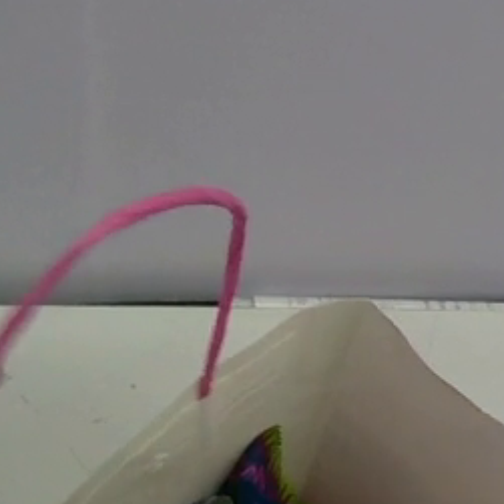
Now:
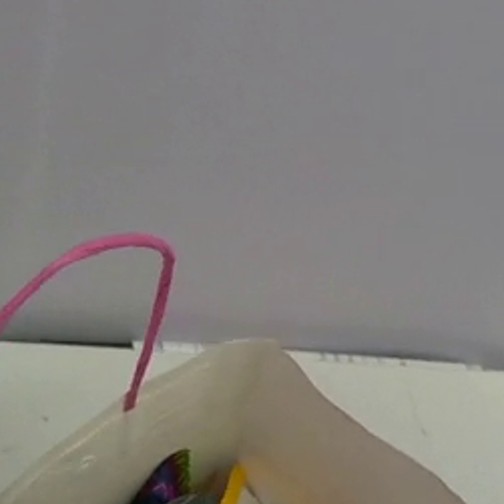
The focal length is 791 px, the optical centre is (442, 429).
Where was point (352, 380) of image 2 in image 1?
[460, 330]
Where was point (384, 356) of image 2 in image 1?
[496, 301]
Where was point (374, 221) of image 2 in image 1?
[481, 147]
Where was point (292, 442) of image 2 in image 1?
[392, 416]
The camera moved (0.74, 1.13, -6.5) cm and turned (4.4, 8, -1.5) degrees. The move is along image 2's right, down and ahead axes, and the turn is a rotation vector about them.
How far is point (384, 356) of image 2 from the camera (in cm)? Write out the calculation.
Same point in image 1: (496, 301)
Lens distortion: small
Corrected for the turn = (496, 301) rotated by (-4.4, -8, 1.5) degrees = (388, 363)
Disparity in y = 363 - 356 = 7 px, too small to triangulate
Estimated depth: about 71.0 cm
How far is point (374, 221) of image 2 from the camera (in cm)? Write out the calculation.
Same point in image 1: (481, 147)
Lens distortion: small
Corrected for the turn = (481, 147) rotated by (-4.4, -8, 1.5) degrees = (377, 213)
Disparity in y = 213 - 221 = -8 px, too small to triangulate
Estimated depth: about 54.3 cm
